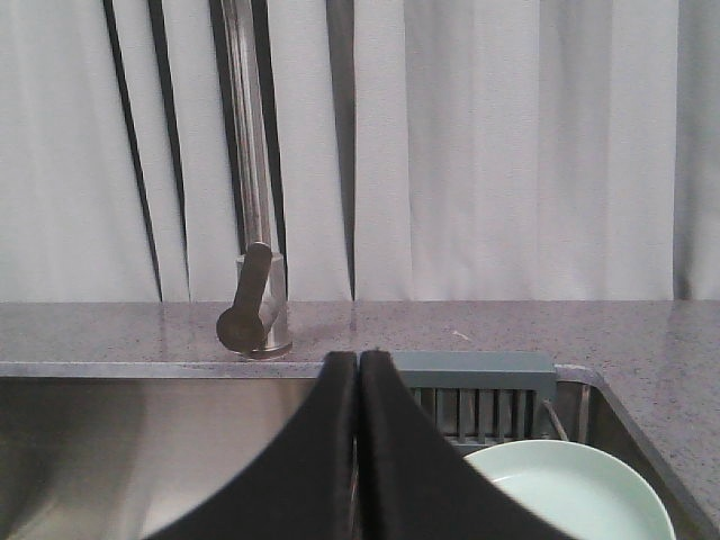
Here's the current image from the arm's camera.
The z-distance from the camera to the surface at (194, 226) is 26.5 in.
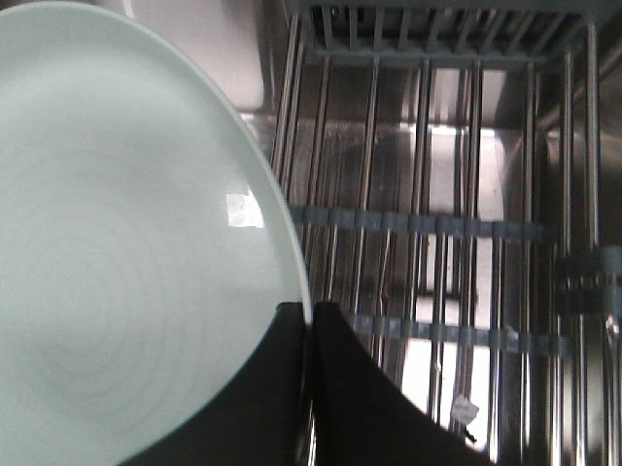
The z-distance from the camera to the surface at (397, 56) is 13.9 in.
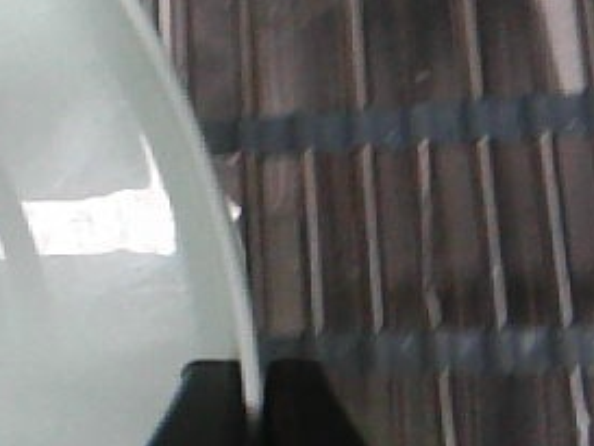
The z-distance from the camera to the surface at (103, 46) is 5.7 in.
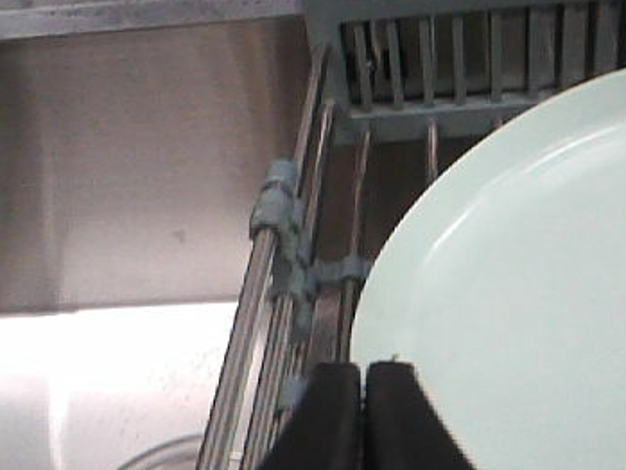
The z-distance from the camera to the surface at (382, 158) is 19.2 in.
